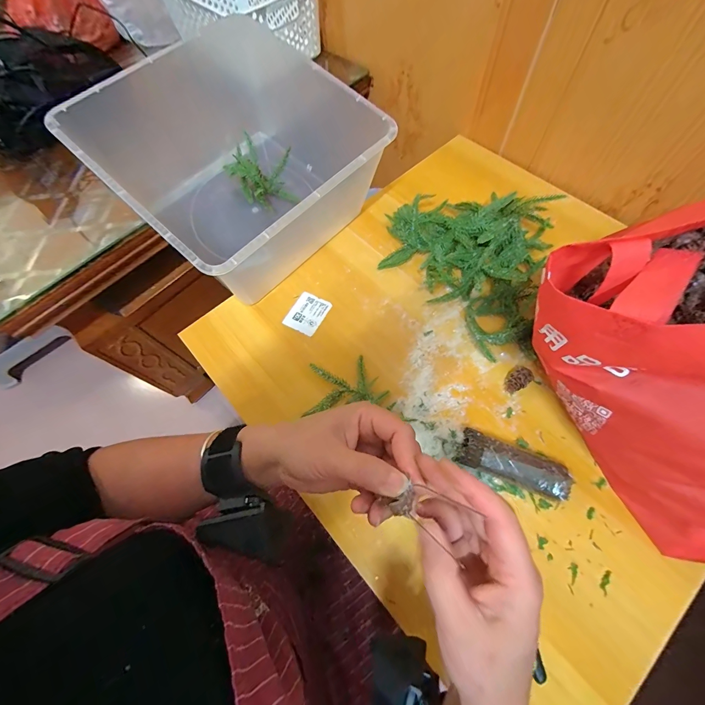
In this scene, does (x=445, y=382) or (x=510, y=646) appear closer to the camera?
(x=510, y=646)

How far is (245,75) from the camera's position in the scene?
1.676 feet

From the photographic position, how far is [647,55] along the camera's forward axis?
368mm

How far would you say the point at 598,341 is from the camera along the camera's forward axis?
0.726 feet

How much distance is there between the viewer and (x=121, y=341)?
63.3 cm

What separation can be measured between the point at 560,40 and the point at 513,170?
168 mm

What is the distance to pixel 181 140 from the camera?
1.668 feet

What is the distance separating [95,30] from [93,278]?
26.75 inches

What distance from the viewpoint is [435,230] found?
46.8cm

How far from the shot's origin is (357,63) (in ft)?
2.153

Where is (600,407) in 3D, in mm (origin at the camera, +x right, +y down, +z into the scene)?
(221, 49, 284)

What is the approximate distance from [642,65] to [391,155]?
0.440m

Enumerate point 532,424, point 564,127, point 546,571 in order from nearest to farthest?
point 546,571 < point 532,424 < point 564,127

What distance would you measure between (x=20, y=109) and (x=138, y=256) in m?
0.359

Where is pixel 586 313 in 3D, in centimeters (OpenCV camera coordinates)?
(15.4, -2.6, 20.9)

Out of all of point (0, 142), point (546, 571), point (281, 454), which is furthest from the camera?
point (0, 142)

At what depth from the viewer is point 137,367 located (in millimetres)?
711

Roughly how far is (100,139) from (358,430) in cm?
53.3

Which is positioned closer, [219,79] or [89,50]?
[219,79]

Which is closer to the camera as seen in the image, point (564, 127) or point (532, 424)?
point (532, 424)

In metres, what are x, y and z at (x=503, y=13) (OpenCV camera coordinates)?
(0.208, -0.466, 0.438)

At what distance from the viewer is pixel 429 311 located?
441 millimetres

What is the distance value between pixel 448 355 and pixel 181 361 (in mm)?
672
